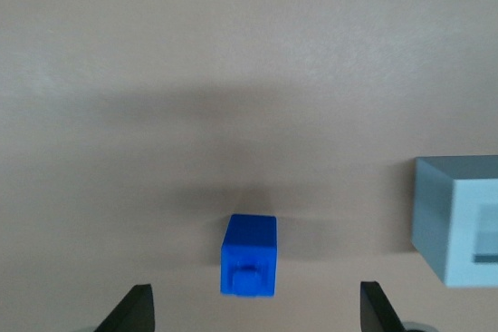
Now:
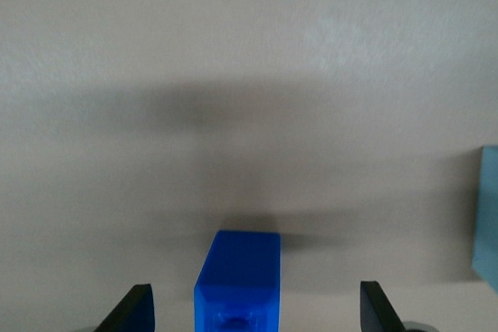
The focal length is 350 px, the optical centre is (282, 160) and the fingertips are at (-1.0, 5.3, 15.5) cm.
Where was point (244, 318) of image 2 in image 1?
[254, 265]
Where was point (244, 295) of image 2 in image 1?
[254, 250]
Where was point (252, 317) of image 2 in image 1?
[259, 265]
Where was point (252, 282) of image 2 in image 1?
[258, 243]
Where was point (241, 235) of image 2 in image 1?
[249, 216]
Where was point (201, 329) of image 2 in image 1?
[225, 272]
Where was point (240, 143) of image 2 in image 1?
[239, 138]
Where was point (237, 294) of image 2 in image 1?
[249, 249]
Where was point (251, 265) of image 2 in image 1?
[257, 234]
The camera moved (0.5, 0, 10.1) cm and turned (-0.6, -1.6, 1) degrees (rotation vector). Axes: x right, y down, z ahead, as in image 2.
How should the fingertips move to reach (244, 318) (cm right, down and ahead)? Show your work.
Match in image 1: (254, 265)
Lens distortion: small
Without the rotation = (254, 265) rotated by (0.6, 1.6, -1) degrees = (266, 261)
Parallax in y = 261 - 318 = -57 px
Pixels from centre = 261 - 160 = 101 px
Depth = (focal length · move down - pixels from centre · move ahead) / parallax = (350 · 0 - 101 · 10.1) / (-57) = (0 - 1020.1) / (-57) = -1020.1 / (-57) = 17.9 cm
Right of the camera = (x - centre x) · depth / focal length = (244 - 282) · 17.9 / 350 = -1.9 cm
Down from the camera = (y - centre y) · depth / focal length = (318 - 160) · 17.9 / 350 = 8.1 cm
Offset = (right, down, depth) - fingertips = (-1.9, 8.1, 17.9) - (-1.0, 5.3, 15.5) = (-0.9, 2.8, 2.4) cm
If I closed now, would that point be between the fingertips? no
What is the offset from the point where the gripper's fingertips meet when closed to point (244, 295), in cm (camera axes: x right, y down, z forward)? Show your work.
Match in image 1: (254, 250)
Lens distortion: small
Without the rotation = (254, 250) rotated by (0.6, 1.6, -1) degrees = (265, 246)
Parallax in y = 246 - 295 = -49 px
Pixels from centre = 246 - 160 = 86 px
Depth = (focal length · move down - pixels from centre · move ahead) / parallax = (350 · 0 - 86 · 10.1) / (-49) = (0 - 868.6) / (-49) = -868.6 / (-49) = 17.7 cm
Right of the camera = (x - centre x) · depth / focal length = (244 - 282) · 17.7 / 350 = -1.9 cm
Down from the camera = (y - centre y) · depth / focal length = (295 - 160) · 17.7 / 350 = 6.8 cm
Offset = (right, down, depth) - fingertips = (-1.9, 6.8, 17.7) - (-1.0, 5.3, 15.5) = (-0.9, 1.5, 2.2) cm
If I closed now, would that point be between the fingertips? no
